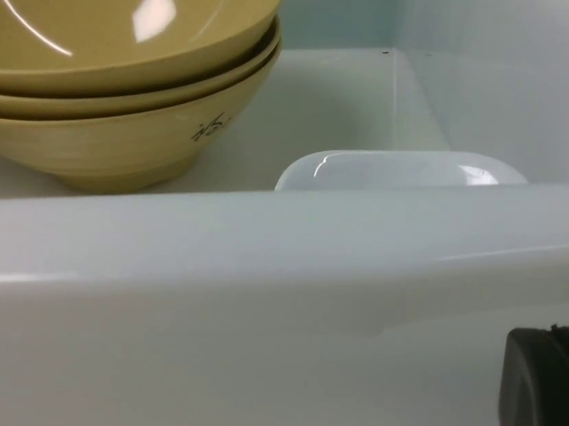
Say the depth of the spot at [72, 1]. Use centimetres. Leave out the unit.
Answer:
42.8
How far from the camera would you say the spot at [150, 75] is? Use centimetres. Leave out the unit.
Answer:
30.2
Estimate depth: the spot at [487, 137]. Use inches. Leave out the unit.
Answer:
14.6
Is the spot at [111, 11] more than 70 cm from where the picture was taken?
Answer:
no
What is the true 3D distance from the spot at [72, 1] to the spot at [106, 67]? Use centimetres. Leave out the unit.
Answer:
16.7
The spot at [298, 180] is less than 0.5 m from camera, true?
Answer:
yes
